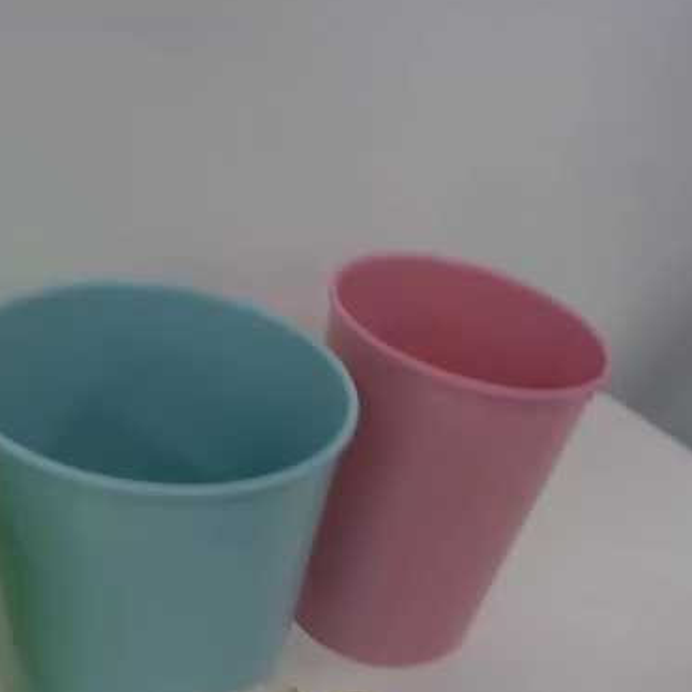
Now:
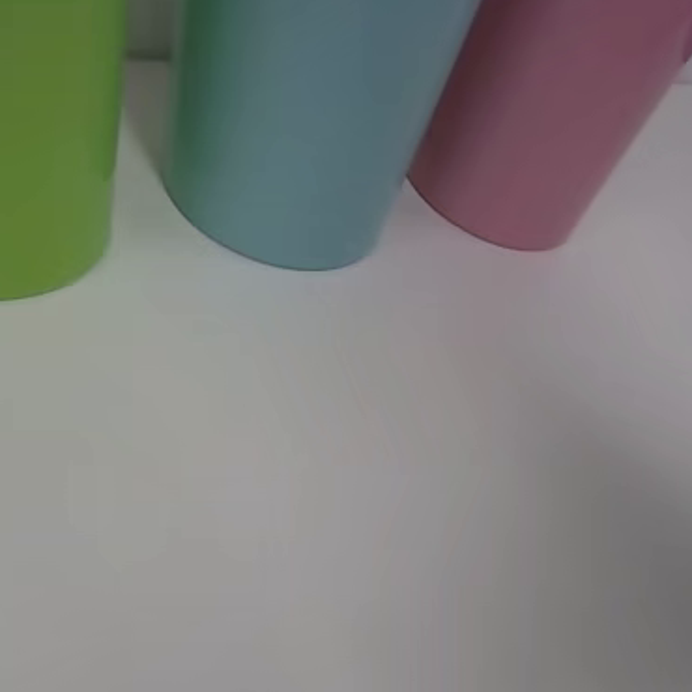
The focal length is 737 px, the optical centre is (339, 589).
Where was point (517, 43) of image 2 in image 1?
[364, 518]
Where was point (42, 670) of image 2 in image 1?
out of view
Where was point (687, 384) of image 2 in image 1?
out of view
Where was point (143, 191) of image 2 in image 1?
out of view
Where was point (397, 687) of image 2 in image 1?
out of view
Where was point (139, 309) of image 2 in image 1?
out of view
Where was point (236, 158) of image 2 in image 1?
out of view
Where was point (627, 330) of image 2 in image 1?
out of view
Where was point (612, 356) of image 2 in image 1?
out of view
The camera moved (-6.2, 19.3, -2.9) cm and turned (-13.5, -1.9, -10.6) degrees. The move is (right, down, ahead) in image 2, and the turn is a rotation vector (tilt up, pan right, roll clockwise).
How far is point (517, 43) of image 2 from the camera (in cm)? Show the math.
In image 1: (364, 518)
Lens distortion: small
Without the rotation = (364, 518) rotated by (13.5, 1.9, 10.6) degrees = (420, 345)
Parallax in y = 345 - 43 = 302 px
Pixels from centre = 345 - 589 = -244 px
Depth = (focal length · move down - pixels from centre · move ahead) / parallax = (737 · 19.3 - (-244) · (-2.9)) / 302 = (14224.1 - 707.6) / 302 = 13516.5 / 302 = 44.8 cm
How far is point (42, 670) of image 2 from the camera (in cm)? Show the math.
In image 1: out of view, so can't triangulate
Depth ≈ 29.4 cm
